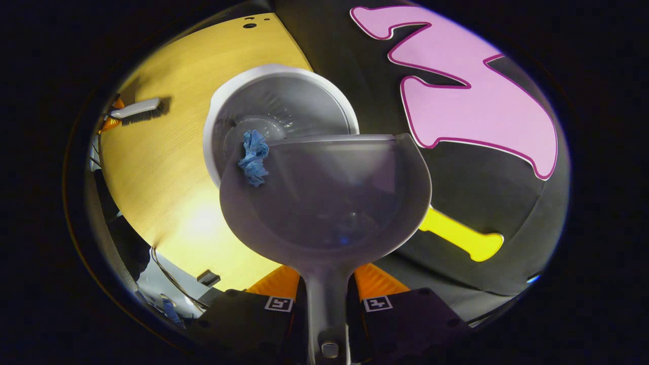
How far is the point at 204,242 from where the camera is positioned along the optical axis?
1.083 feet

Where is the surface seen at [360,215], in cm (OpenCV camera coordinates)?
(3.6, 3.3, 16.3)

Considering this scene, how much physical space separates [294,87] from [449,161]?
29.2 cm

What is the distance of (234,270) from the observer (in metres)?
0.392

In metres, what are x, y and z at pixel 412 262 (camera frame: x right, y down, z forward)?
(0.374, 0.370, 0.551)

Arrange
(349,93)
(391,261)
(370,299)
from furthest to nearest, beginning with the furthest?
(391,261), (349,93), (370,299)

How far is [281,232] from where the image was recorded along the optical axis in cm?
15.5

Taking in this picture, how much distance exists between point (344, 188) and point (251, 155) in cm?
10.7

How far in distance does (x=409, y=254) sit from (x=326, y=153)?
0.629 metres

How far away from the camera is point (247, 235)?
0.125 metres

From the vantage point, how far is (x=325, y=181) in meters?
0.172

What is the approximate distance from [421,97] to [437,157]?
0.415 feet

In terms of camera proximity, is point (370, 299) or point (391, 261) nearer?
point (370, 299)

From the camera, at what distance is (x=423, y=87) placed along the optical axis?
6.81 inches

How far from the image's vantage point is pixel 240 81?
12.7 cm

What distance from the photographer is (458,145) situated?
18.9cm

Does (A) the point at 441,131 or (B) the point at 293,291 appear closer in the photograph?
(B) the point at 293,291

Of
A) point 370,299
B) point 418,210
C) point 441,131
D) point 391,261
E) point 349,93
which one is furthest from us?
point 391,261

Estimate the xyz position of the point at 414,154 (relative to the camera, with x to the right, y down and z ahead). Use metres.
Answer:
(0.094, -0.038, 0.151)

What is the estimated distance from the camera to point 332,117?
9.78 inches

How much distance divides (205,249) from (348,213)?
0.434m

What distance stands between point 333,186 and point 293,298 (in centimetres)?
12.7
